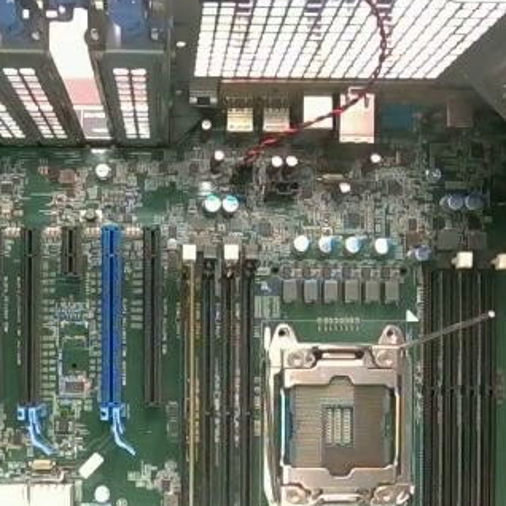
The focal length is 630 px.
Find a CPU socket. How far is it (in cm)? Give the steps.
Pixel: (338, 397)
Edges: (263, 424), (409, 424)
Size in pixels = 409 - 263 = 146 px
True size ≈ 7.7 cm
Distance from the camera = focal length · true size / size in pixels = 630 · 7.7 / 146 = 33.2 cm
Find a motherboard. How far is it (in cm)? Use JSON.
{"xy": [202, 322], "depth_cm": 32.0}
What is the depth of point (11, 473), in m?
0.32
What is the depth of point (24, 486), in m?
0.31
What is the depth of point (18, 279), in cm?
32.1
